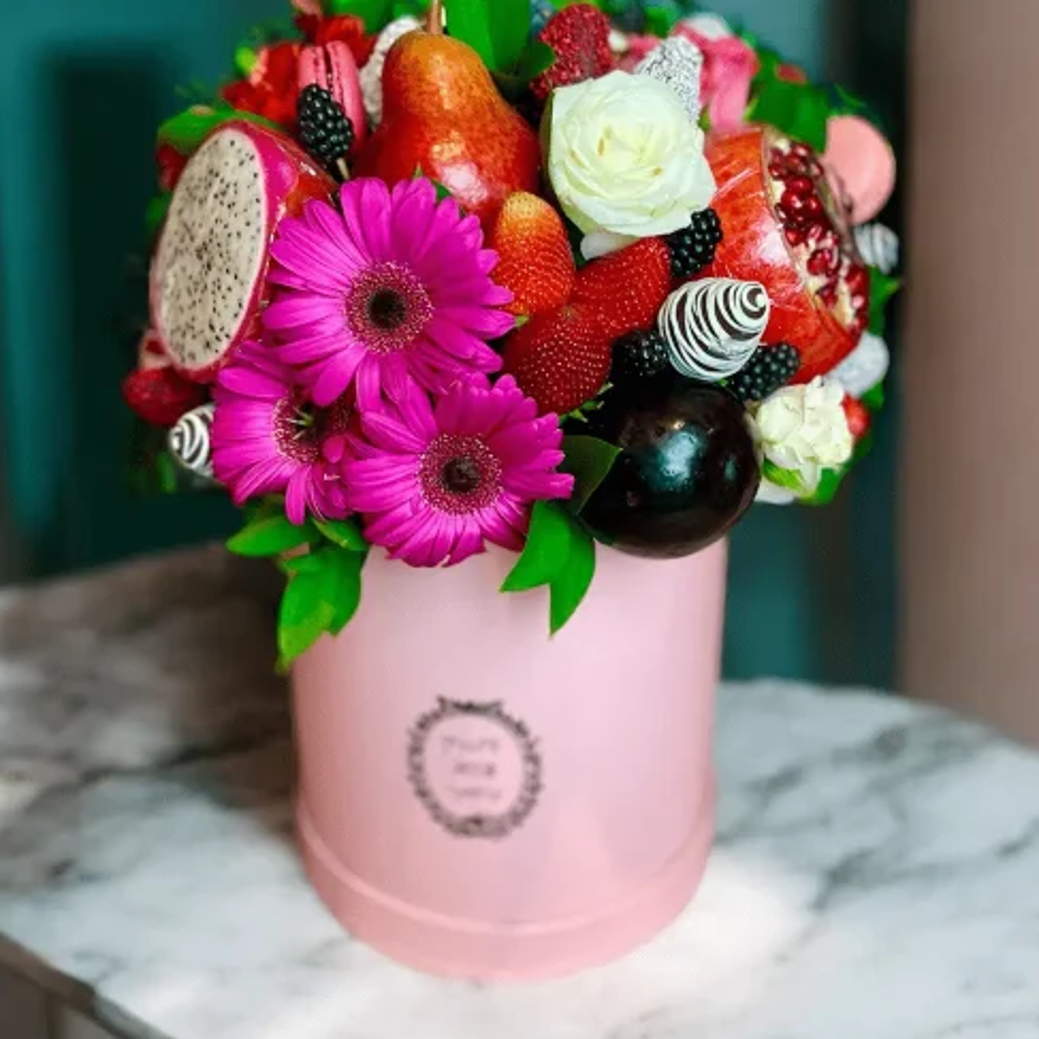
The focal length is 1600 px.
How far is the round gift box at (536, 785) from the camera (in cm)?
76.7
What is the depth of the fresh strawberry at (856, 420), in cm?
79.1
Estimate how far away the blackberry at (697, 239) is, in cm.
68.1
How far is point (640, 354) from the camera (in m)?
0.662
